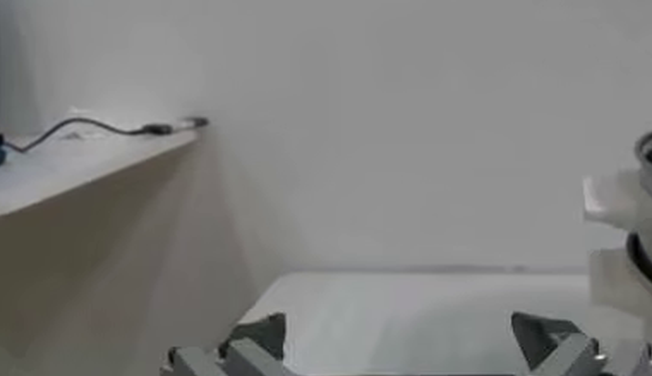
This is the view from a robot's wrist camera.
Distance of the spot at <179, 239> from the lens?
about 86 cm
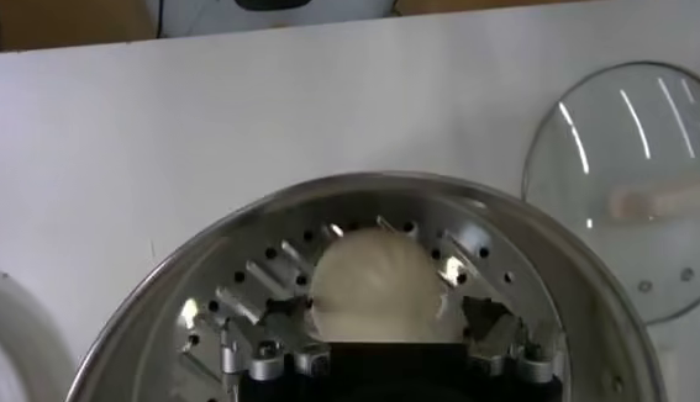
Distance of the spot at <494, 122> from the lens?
about 42 cm
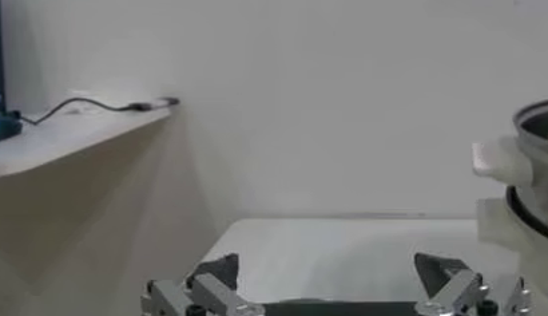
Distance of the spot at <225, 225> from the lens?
about 84 cm
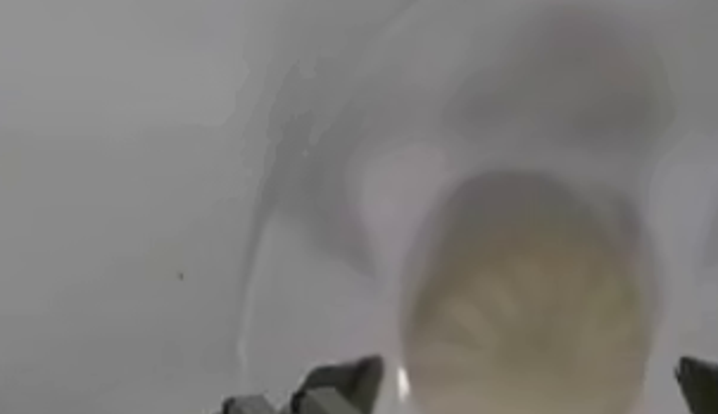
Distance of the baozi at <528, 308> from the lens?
about 26 cm
